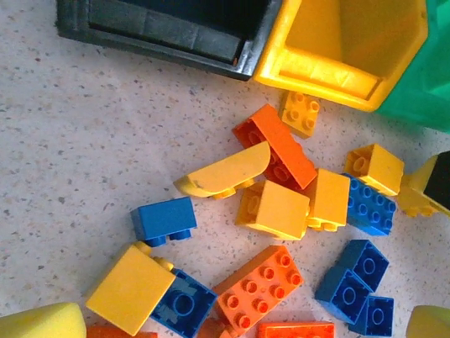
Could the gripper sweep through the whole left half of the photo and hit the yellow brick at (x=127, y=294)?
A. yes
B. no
A
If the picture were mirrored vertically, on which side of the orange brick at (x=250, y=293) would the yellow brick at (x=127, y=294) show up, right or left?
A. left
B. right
A
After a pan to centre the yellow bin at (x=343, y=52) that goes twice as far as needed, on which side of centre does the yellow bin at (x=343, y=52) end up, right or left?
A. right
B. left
B
